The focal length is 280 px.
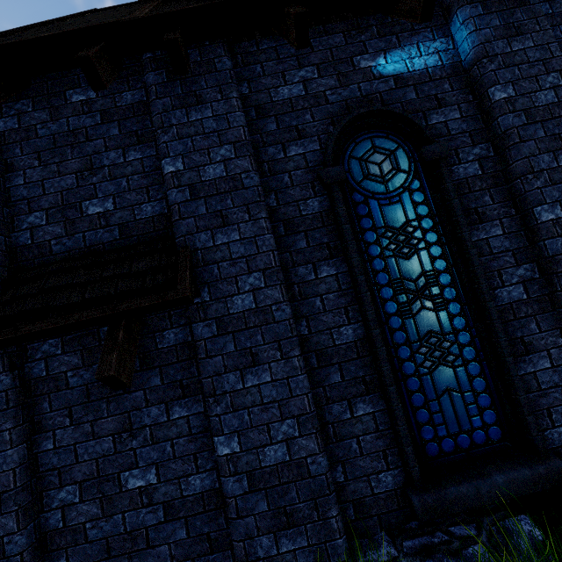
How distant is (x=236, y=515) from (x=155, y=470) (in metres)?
0.93

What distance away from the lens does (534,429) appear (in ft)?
9.18

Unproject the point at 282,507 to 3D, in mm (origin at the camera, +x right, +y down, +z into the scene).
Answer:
(12, 2112, 2625)

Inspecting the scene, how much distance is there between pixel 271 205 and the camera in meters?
3.27

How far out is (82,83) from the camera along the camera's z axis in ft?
11.5

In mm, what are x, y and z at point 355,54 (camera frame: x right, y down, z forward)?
(938, -2857, 3551)

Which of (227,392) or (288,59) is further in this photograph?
(288,59)

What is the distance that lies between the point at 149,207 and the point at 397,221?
2.88m

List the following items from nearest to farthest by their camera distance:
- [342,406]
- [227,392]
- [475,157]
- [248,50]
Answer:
[227,392]
[342,406]
[475,157]
[248,50]

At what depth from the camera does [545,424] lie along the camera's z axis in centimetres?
291

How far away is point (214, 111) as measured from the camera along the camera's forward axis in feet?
10.5

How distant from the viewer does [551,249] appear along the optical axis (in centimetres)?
299

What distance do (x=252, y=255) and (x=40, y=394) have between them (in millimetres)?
2688

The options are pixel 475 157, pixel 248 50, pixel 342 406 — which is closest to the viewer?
pixel 342 406

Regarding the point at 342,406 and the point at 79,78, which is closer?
the point at 342,406

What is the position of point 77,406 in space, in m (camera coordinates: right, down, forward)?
(-2.14, 1.32, 2.96)

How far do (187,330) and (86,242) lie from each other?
1561mm

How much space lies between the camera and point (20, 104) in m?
3.48

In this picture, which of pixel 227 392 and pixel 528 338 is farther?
pixel 528 338

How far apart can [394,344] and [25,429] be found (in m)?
3.95

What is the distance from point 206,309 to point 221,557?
2.43 m

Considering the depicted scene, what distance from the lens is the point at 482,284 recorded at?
301 cm

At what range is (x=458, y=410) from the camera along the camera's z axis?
2963 millimetres
